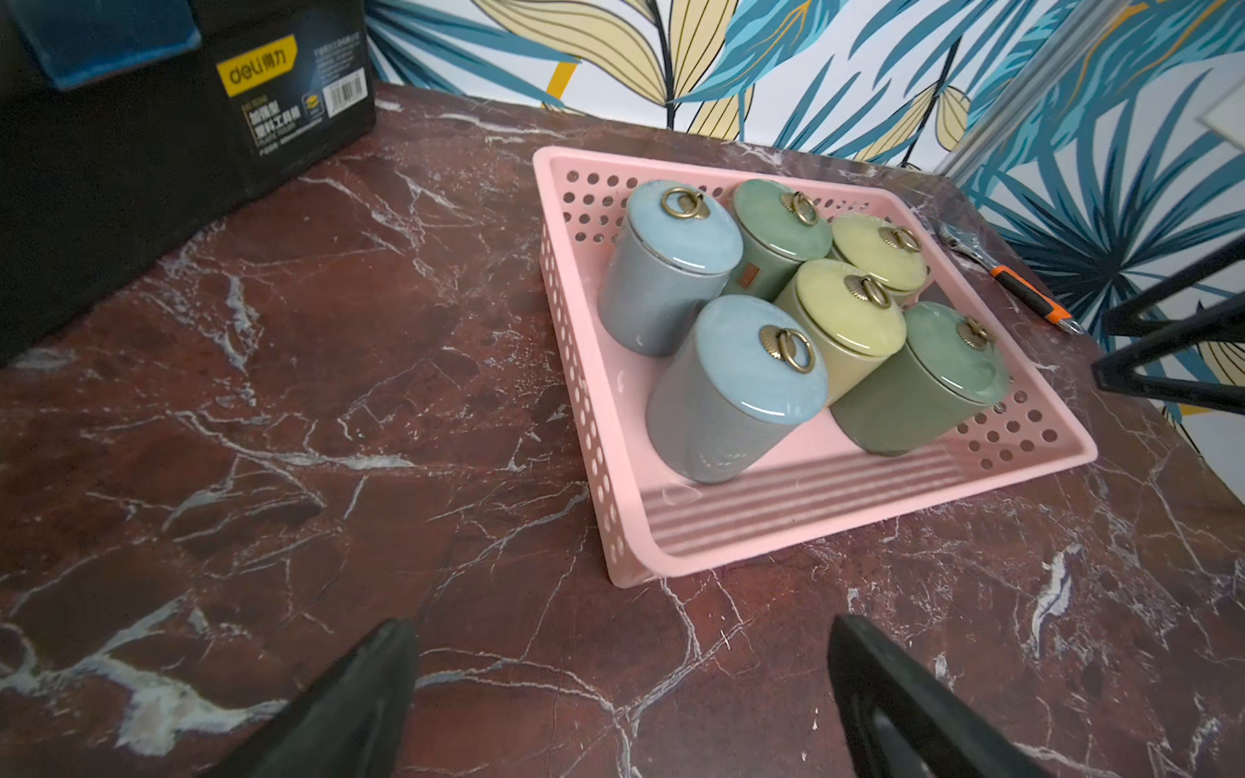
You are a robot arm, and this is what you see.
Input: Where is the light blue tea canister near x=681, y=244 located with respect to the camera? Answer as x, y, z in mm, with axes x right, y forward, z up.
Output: (36, 260, 79)
